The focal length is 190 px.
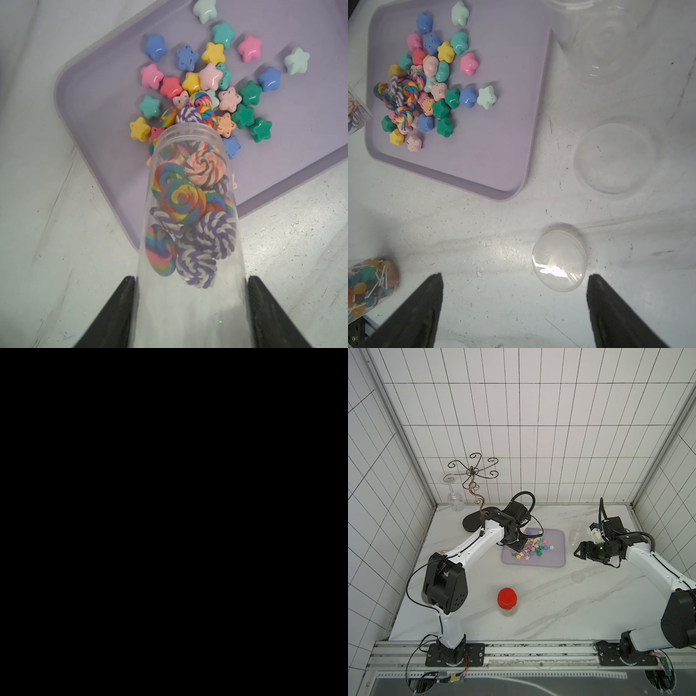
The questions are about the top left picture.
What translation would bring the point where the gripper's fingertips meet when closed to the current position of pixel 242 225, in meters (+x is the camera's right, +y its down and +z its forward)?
(0.071, 0.004, 0.121)

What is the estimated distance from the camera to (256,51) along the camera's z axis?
7.30 inches

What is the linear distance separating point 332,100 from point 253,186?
117mm

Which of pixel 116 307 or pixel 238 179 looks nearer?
pixel 116 307

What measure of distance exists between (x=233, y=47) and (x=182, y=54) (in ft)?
0.175

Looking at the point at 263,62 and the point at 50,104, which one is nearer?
the point at 263,62

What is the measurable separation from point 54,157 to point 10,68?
0.314ft

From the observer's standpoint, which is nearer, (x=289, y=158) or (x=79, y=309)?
(x=289, y=158)

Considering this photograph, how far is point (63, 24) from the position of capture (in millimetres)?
212

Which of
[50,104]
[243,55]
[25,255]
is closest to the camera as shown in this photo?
[243,55]

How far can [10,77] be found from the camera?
8.79 inches

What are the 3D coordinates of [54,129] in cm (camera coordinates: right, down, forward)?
(-12.9, -4.5, 22.4)

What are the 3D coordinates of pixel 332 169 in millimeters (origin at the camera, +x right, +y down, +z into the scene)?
(175, -5, 201)

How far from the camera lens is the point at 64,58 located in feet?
0.705

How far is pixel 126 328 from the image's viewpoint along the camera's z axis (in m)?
0.074

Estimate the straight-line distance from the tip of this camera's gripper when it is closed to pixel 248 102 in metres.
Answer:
0.166

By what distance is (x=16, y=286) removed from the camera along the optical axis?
25.1 centimetres

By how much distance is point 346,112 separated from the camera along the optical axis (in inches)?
7.55

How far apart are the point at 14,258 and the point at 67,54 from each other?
0.746 ft

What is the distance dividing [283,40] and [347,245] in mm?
221

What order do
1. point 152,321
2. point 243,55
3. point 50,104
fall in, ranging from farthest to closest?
1. point 50,104
2. point 243,55
3. point 152,321

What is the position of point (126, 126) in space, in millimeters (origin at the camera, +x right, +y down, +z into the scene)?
(-49, -47, 211)

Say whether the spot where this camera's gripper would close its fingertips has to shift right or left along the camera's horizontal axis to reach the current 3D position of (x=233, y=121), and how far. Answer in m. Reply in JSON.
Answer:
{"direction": "right", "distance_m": 0.054}

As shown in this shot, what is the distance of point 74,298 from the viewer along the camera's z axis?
245 mm

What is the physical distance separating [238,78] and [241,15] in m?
0.057

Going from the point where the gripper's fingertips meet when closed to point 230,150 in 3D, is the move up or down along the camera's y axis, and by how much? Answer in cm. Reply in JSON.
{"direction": "up", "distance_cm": 7.3}

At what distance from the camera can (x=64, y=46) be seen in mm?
214
